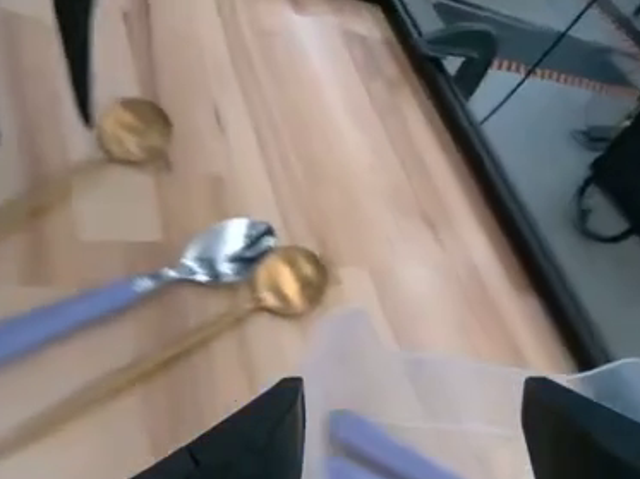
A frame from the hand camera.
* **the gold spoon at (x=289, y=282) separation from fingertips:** 19.3 cm
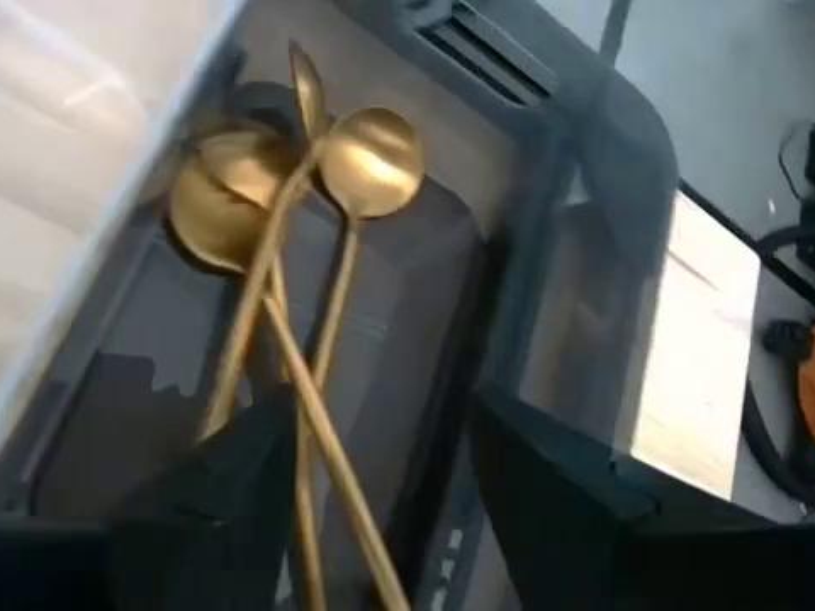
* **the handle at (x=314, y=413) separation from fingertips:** 5.6 cm
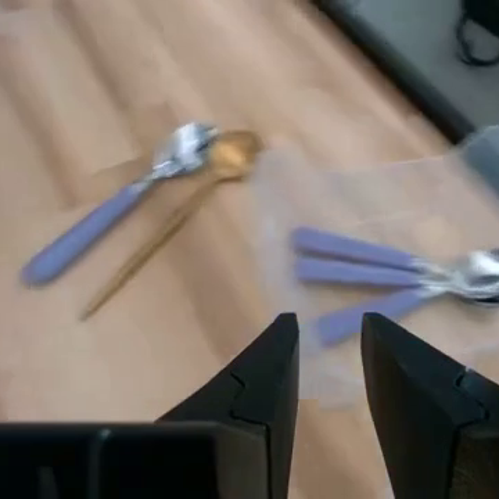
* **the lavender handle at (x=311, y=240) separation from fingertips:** 20.2 cm
